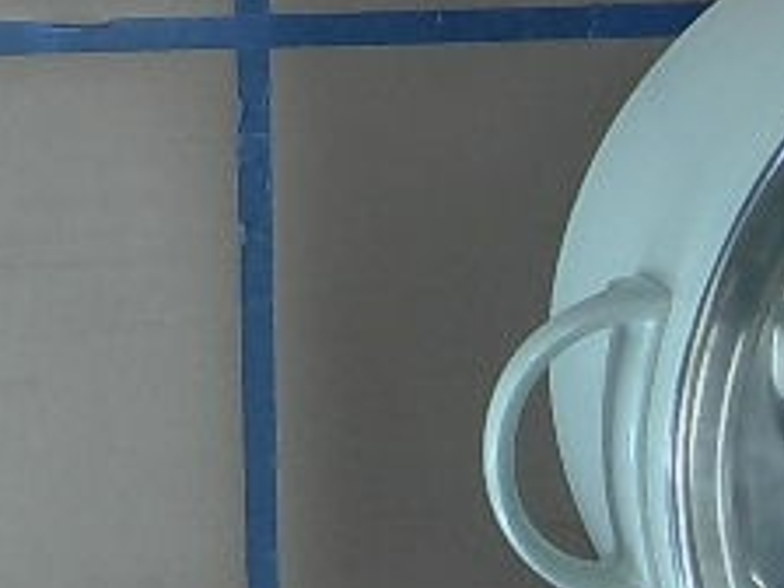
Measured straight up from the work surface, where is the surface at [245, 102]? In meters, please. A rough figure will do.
roughly 0.00 meters

